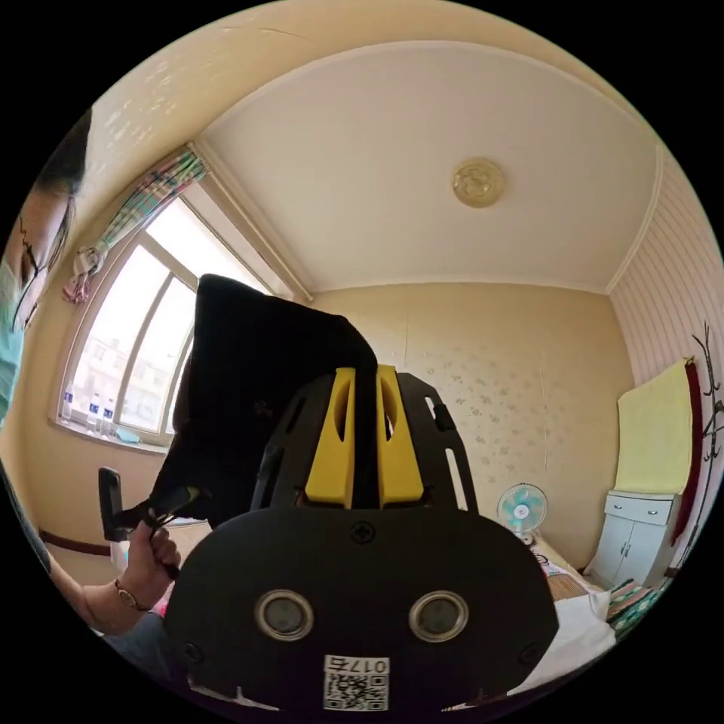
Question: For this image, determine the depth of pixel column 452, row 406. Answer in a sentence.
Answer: In this image, the depth of pixel column 452, row 406 is roughly 190.5 cm.

